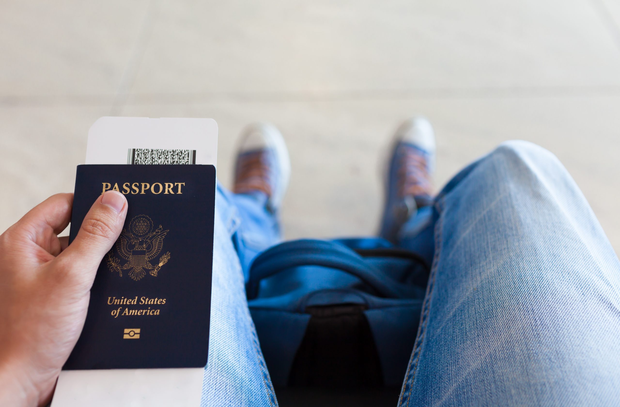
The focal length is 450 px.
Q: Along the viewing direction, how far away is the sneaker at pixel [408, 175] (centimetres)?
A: Around 73.8 centimetres.
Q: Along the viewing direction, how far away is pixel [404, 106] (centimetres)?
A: Around 83.7 centimetres.
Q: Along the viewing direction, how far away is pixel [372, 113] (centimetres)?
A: Around 83.3 centimetres.
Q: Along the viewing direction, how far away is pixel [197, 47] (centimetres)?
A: Around 88.7 centimetres.
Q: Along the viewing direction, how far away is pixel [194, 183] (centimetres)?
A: Around 35.4 centimetres.
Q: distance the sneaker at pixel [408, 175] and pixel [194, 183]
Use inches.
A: Around 18.1 inches.
